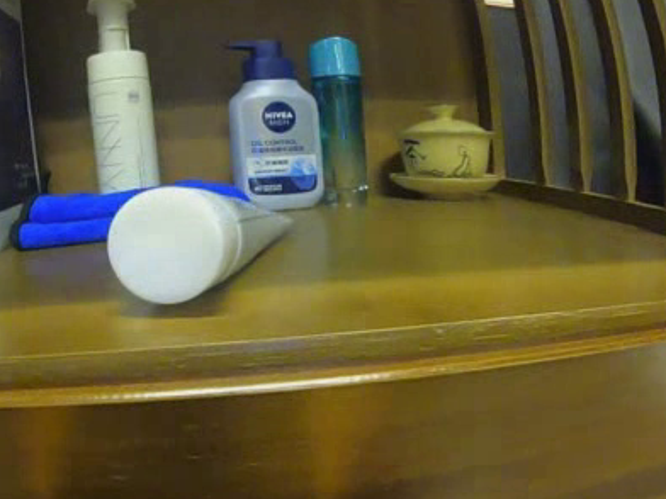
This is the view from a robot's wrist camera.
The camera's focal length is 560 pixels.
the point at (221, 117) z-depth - 450 mm
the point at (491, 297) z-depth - 170 mm
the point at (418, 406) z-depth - 135 mm
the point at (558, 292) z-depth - 177 mm
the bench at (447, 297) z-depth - 171 mm
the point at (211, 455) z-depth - 124 mm
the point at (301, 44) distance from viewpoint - 457 mm
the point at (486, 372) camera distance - 139 mm
